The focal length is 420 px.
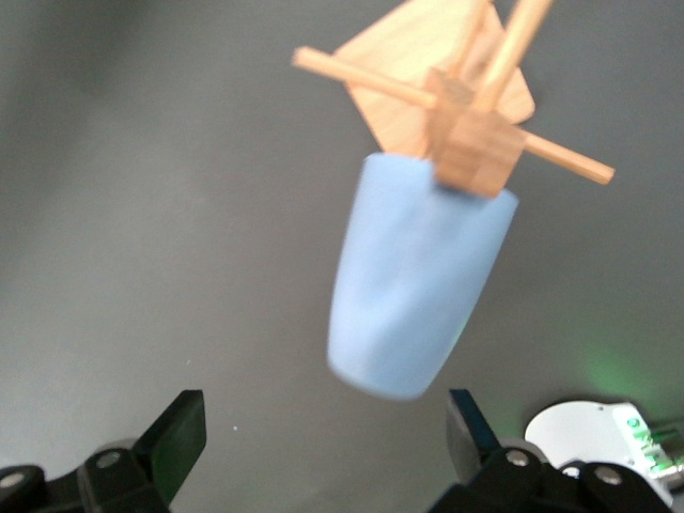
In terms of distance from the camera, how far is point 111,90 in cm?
50.1

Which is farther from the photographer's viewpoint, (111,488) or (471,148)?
(471,148)

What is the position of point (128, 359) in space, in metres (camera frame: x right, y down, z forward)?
(-0.370, 0.174, 0.703)

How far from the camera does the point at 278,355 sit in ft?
2.119

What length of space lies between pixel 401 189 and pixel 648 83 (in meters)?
0.396

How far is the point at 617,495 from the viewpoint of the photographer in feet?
0.292

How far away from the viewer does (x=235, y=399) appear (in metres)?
0.705

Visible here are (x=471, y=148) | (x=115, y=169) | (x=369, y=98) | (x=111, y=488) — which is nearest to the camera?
(x=111, y=488)

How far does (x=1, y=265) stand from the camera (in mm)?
654

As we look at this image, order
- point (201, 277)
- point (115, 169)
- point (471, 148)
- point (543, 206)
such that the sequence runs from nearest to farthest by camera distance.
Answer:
point (471, 148) < point (543, 206) < point (115, 169) < point (201, 277)

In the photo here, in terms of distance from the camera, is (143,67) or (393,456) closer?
(143,67)

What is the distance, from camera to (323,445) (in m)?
0.720

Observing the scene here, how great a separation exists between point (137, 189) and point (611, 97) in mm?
577

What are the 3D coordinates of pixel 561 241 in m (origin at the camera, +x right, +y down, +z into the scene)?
(0.262, -0.021, 0.497)

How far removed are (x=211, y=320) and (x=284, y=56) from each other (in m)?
0.392

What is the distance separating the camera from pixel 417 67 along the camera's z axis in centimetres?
43.2

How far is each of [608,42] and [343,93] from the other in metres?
0.269

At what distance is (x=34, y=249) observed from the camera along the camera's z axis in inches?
24.74

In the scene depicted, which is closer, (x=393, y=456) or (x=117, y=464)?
(x=117, y=464)

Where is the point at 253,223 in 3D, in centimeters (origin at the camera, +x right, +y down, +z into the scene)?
(-12.1, -4.6, 55.2)

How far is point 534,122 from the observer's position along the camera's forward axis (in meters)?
0.445

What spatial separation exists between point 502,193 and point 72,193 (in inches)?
23.84

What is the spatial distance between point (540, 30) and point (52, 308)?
792 mm
